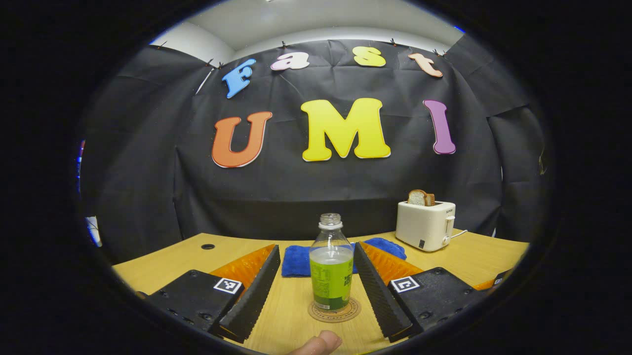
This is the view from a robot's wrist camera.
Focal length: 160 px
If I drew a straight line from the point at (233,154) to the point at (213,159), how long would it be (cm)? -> 10.7 centimeters.
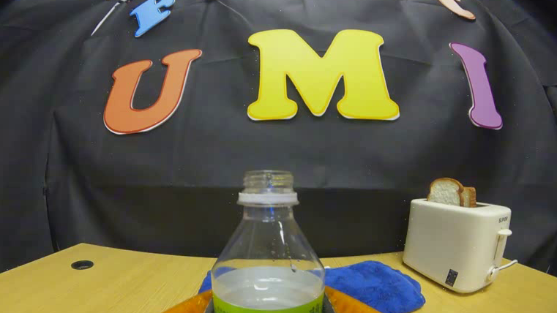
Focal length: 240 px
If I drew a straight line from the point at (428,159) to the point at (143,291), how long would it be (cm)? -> 61.1 centimeters.
